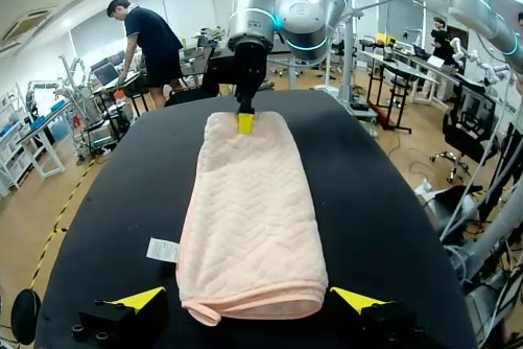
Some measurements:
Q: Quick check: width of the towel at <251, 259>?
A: Approximately 16.2 cm
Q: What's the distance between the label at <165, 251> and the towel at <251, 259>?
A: Approximately 12.2 cm
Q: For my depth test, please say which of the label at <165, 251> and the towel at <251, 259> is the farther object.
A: The label
